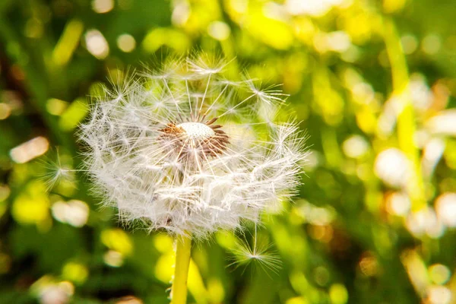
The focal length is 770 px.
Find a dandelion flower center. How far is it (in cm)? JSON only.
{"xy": [194, 138], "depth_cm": 15.1}
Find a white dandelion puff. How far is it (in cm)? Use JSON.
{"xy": [190, 149], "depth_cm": 14.9}
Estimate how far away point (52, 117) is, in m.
0.222
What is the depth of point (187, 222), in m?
0.141
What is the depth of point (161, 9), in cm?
21.6
